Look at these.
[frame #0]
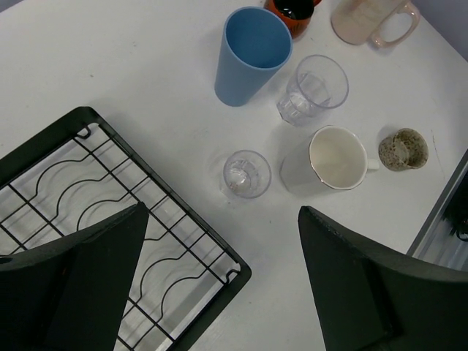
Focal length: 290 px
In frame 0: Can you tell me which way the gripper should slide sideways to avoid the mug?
left

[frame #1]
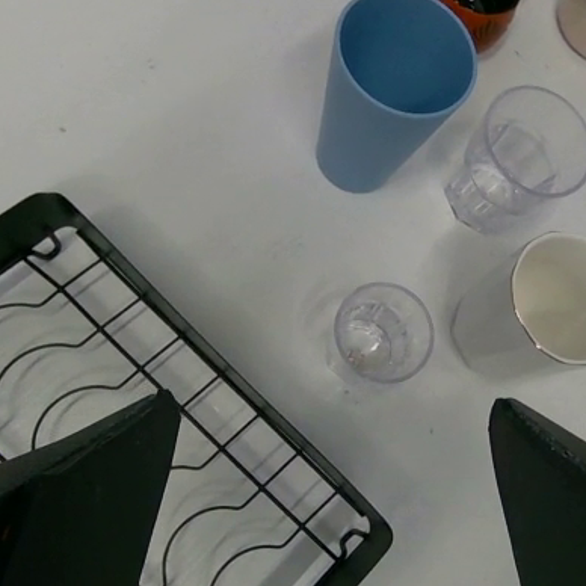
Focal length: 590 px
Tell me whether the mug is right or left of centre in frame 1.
right

